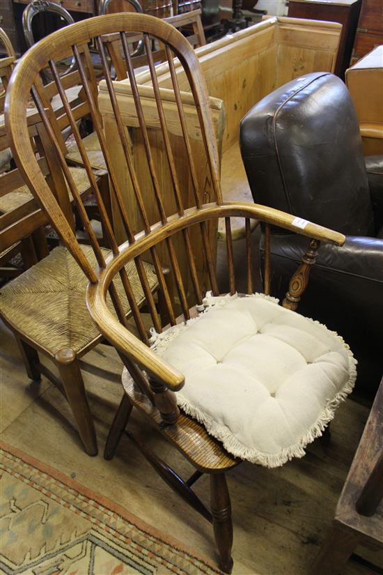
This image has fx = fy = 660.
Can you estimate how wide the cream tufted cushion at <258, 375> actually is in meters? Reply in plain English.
About 0.39m across.
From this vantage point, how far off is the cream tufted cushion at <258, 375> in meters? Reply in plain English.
1.30m.
